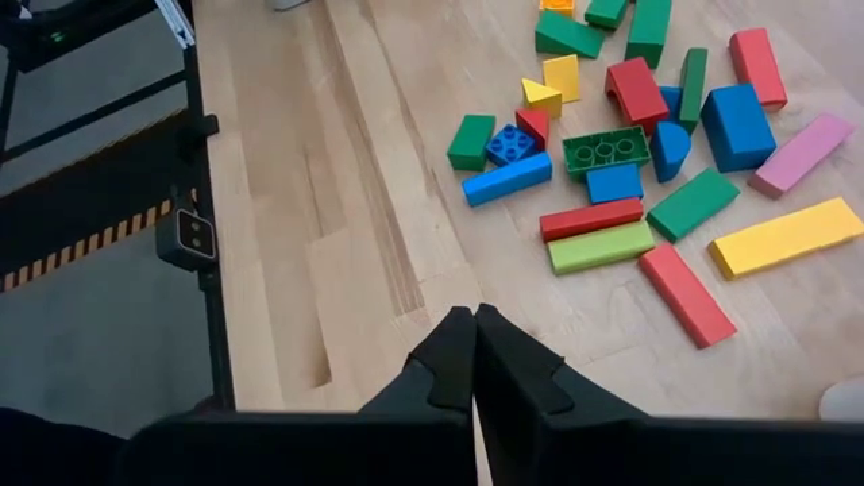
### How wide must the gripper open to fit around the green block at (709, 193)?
1.2 in.

